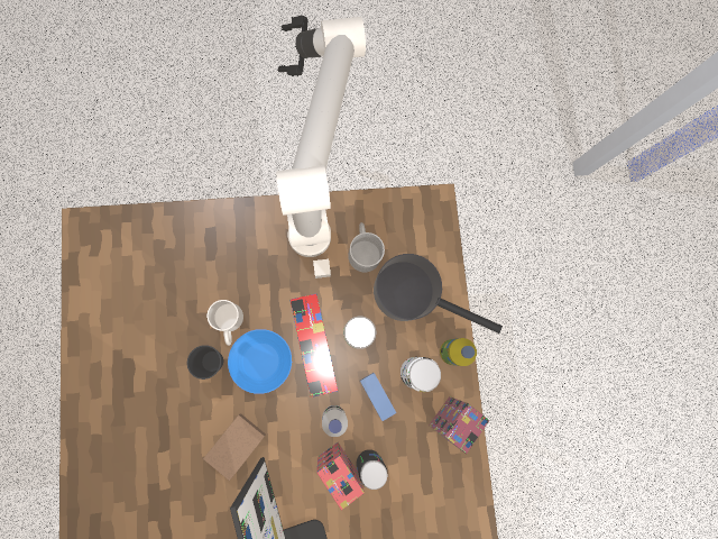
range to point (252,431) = 122 cm
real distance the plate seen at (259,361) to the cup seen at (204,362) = 14 cm
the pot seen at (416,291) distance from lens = 134 cm
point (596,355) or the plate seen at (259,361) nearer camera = the plate seen at (259,361)
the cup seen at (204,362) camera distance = 127 cm
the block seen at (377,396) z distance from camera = 126 cm
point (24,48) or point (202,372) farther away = point (24,48)
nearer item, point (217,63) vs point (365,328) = point (365,328)
